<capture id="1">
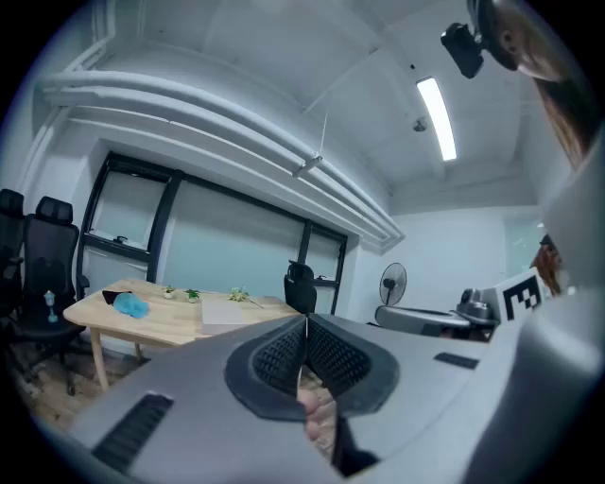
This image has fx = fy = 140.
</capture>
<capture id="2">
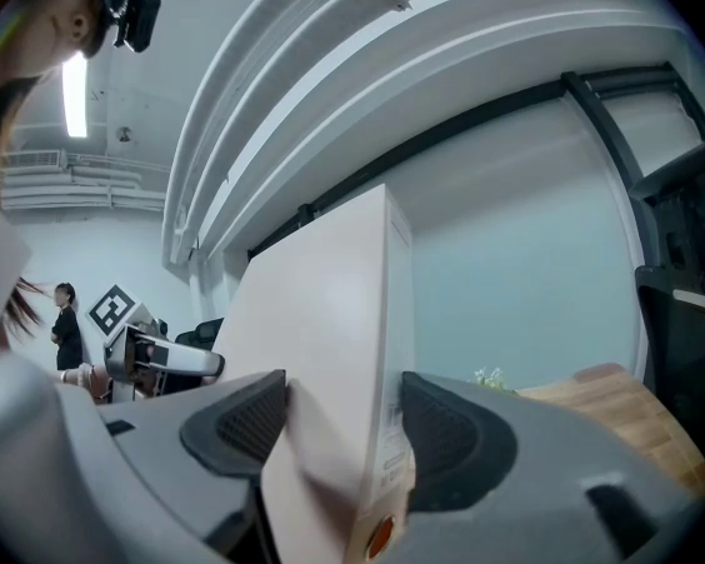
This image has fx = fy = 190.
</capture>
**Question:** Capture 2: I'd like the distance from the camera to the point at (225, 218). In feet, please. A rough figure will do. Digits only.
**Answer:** 5

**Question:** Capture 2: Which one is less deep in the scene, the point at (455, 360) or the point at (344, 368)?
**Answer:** point at (344, 368)

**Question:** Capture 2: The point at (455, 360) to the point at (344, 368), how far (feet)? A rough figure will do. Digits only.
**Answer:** 3

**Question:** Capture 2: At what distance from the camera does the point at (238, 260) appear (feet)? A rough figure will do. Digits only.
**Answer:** 5

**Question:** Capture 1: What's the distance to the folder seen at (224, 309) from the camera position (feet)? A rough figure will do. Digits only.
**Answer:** 2

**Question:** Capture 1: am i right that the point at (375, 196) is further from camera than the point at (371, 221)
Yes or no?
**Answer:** Yes.

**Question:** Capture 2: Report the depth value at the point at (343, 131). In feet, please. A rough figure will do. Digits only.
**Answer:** 2

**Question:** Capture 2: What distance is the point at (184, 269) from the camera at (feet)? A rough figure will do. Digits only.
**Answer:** 6

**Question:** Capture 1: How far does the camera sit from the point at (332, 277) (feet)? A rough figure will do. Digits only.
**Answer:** 8

